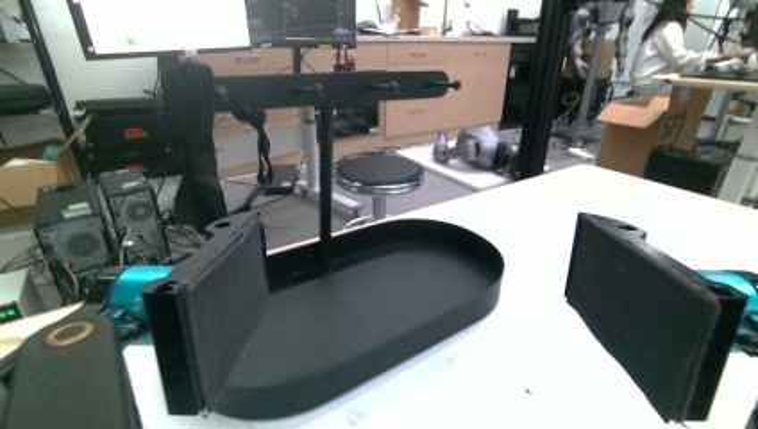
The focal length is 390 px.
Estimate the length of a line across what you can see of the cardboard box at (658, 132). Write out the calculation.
Actual size ≈ 50.4 cm
Opposite edges: (603, 132), (696, 132)
Apparent size = 696 - 603 = 93 px
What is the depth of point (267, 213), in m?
2.062
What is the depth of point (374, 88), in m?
0.330
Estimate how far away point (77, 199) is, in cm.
130.3
